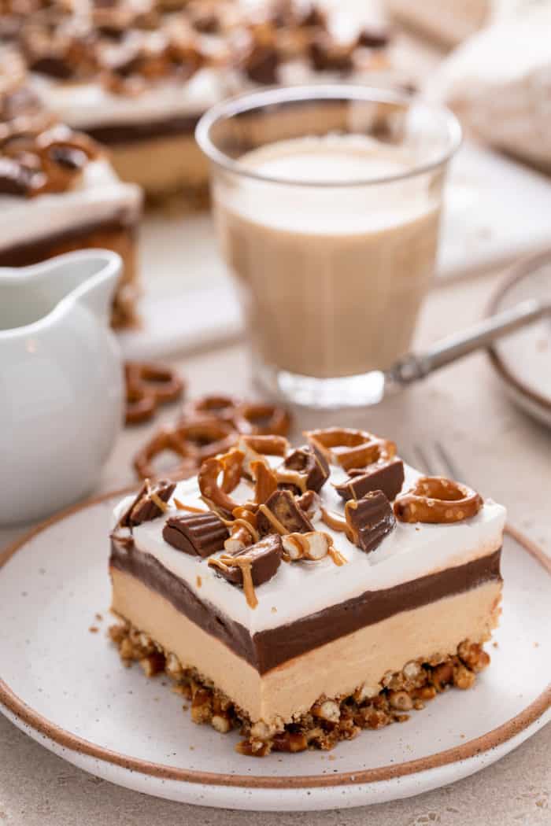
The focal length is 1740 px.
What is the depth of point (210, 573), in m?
0.38
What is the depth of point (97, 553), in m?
0.44
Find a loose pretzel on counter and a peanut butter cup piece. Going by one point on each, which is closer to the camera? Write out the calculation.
Loose pretzel on counter: at (241, 414), depth ≈ 50.8 cm
Peanut butter cup piece: at (374, 481), depth ≈ 39.0 cm
Depths: 39.0 < 50.8
Closer to the camera: peanut butter cup piece
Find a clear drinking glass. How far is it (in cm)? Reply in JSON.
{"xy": [328, 228], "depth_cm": 50.1}
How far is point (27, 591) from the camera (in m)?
0.42
